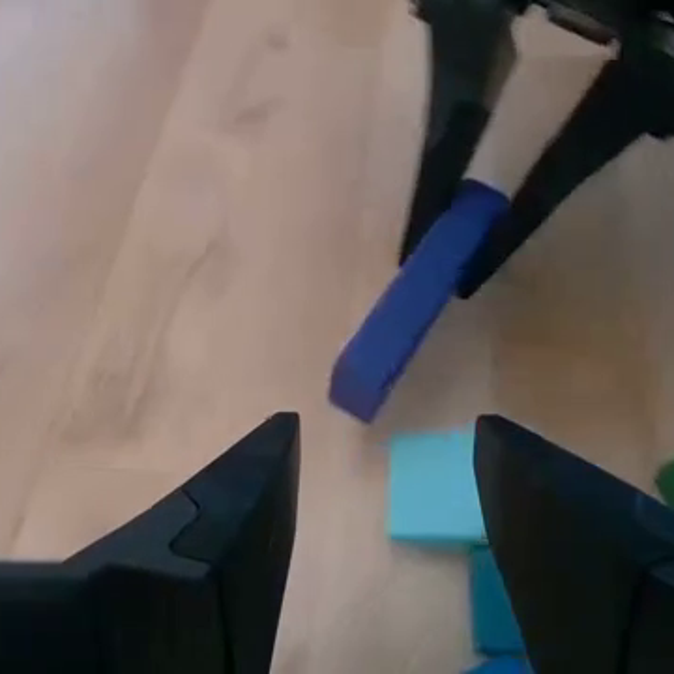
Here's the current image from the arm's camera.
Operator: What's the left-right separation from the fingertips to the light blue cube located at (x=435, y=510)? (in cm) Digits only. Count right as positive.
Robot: 1.5
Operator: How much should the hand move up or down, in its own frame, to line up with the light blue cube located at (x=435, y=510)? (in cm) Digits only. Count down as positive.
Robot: 3.8
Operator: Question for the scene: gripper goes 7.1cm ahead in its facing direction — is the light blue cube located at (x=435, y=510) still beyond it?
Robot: No.
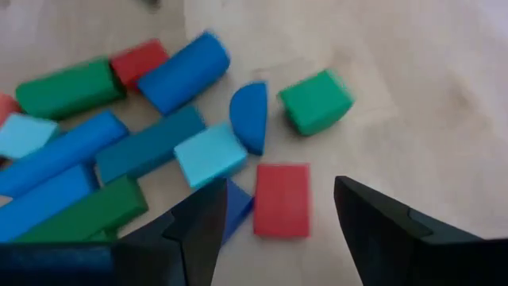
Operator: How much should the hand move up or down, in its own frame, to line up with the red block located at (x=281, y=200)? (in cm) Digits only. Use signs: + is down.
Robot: 1.7
